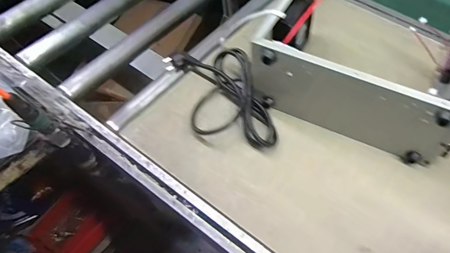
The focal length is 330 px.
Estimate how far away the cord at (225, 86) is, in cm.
64.8
